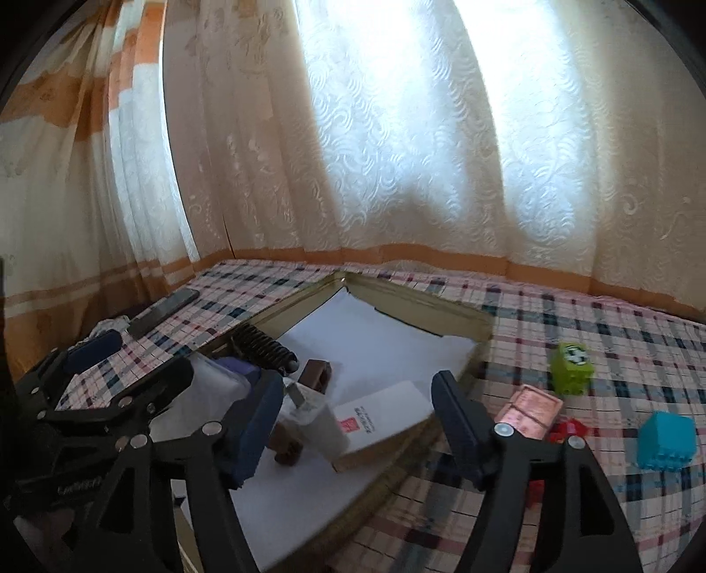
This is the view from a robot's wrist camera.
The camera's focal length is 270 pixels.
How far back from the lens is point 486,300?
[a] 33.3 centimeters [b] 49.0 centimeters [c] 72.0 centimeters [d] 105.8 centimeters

a

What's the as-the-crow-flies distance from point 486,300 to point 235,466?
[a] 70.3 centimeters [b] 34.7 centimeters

b

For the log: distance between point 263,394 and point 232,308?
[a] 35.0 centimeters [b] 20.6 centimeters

a

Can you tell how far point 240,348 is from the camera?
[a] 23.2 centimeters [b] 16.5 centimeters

a

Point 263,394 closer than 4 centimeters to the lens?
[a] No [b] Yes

a

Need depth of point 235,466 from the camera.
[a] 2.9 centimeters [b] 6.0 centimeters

b

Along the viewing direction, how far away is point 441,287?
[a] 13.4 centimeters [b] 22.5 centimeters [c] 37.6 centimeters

c

